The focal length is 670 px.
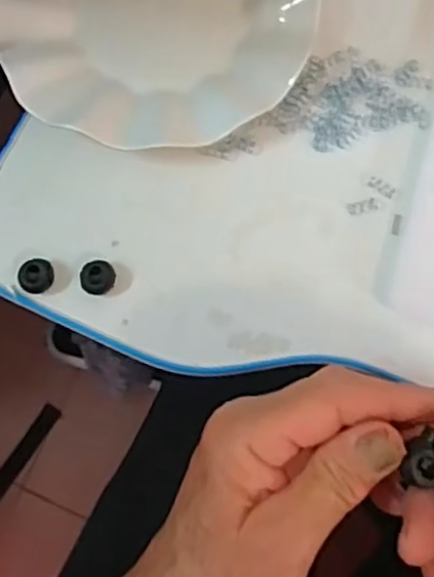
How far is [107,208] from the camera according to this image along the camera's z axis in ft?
1.181

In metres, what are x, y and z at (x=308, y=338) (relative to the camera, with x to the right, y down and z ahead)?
(0.048, 0.024, 0.354)

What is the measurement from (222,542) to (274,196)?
0.589 feet

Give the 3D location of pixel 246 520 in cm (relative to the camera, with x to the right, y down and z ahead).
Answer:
(1.1, 8.3, 26.2)

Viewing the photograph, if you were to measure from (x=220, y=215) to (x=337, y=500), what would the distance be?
161 mm

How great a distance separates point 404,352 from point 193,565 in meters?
0.152

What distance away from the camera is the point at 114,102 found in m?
0.362

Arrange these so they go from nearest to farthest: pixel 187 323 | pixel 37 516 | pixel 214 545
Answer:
pixel 214 545
pixel 187 323
pixel 37 516

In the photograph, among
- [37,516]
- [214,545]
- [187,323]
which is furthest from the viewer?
[37,516]

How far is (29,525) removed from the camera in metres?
0.979

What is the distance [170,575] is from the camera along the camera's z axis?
0.883ft

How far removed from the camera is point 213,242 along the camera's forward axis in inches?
14.32

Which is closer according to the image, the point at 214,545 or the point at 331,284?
the point at 214,545

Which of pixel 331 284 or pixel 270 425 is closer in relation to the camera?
pixel 270 425

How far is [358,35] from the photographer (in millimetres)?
382

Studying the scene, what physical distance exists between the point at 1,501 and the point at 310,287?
0.757 meters

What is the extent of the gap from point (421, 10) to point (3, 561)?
0.885 metres

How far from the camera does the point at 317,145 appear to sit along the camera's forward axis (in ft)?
1.216

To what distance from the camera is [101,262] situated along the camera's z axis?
1.148ft

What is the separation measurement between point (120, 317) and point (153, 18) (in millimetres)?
177

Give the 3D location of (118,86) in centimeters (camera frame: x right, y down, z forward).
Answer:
(-5.6, -11.5, 36.6)

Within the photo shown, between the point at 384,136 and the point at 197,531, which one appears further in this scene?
the point at 384,136

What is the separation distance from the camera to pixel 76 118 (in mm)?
353
